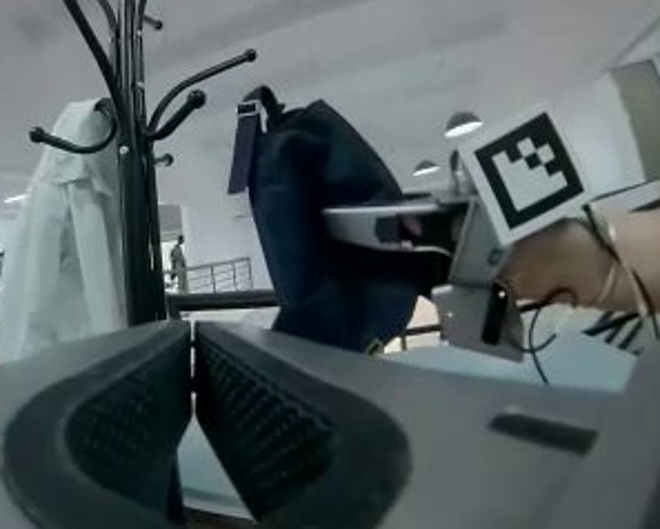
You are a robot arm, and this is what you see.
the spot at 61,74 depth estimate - 2.56 meters
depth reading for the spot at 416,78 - 5.20 meters
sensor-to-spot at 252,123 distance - 0.27 meters
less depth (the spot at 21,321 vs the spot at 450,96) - The spot at 21,321
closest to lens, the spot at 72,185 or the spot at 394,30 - The spot at 72,185
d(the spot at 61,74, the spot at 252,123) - 4.23 meters
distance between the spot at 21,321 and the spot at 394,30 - 4.85 meters
